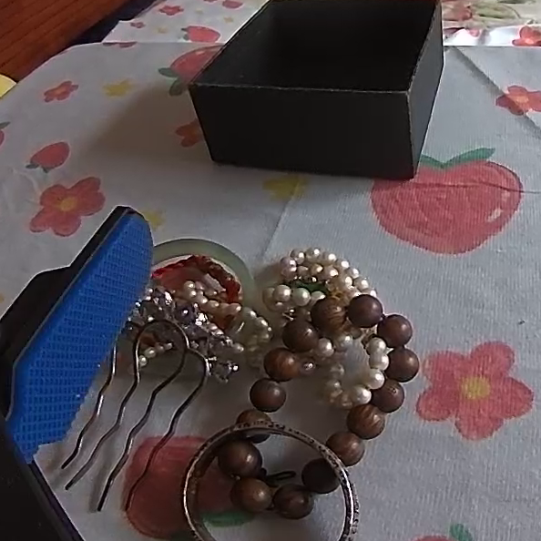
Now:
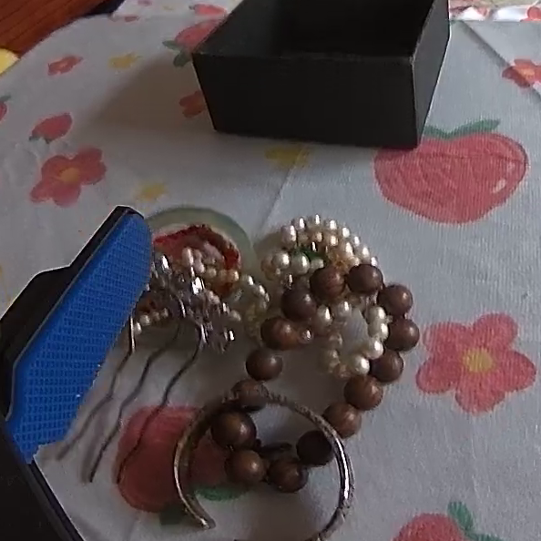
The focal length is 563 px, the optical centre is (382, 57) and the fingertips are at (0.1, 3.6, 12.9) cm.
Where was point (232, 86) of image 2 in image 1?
[229, 115]
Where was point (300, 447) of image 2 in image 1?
[304, 475]
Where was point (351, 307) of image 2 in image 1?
[351, 338]
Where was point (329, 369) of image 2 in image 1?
[331, 399]
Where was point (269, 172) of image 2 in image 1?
[266, 203]
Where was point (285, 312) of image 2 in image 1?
[287, 344]
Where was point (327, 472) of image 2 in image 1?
[332, 498]
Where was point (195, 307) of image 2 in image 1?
[199, 339]
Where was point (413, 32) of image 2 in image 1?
[409, 64]
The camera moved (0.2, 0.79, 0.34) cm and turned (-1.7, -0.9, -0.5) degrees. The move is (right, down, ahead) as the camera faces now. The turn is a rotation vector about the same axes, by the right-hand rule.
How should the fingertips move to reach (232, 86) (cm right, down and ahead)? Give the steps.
Same point in image 1: (229, 115)
Lens distortion: too large to triangulate
Depth by eye ≈ 30.4 cm
Right of the camera ≈ -8.3 cm
Down from the camera ≈ 1.6 cm
Offset = (right, down, depth) - fingertips = (-8.3, 1.6, 30.4) - (0.1, 3.6, 12.9) = (-8.4, -2.0, 17.5) cm
Would closing now pinch that exact spot? no
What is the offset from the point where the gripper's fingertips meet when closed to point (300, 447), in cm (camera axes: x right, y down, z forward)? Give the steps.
Same point in image 1: (304, 475)
Lens distortion: too large to triangulate
Depth by eye ≈ 15.3 cm
Right of the camera ≈ -2.7 cm
Down from the camera ≈ 13.0 cm
Offset = (right, down, depth) - fingertips = (-2.7, 13.0, 15.3) - (0.1, 3.6, 12.9) = (-2.8, 9.4, 2.4) cm
Would closing now pinch that exact spot? no
